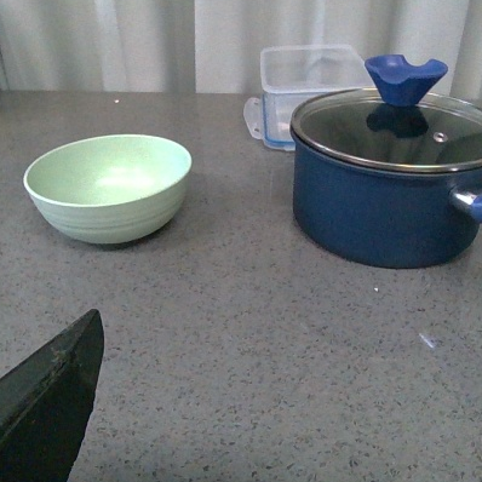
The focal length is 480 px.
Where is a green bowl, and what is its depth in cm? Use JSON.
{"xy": [110, 188], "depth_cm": 44.8}
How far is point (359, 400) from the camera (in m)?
0.263
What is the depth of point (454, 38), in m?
0.681
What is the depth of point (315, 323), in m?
0.315
